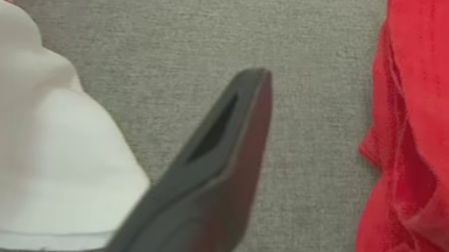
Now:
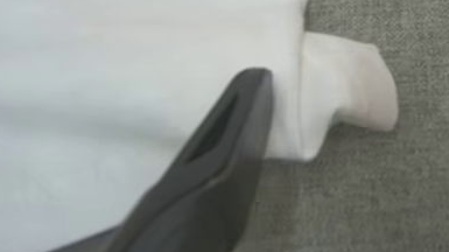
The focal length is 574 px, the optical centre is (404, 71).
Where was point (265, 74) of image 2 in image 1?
on the gripper
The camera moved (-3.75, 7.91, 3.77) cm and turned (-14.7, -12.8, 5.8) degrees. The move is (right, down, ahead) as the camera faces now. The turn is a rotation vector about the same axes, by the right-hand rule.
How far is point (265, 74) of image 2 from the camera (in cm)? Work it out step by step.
In image 1: it moves with the camera, so can't triangulate
Estimated depth ≈ 10.7 cm
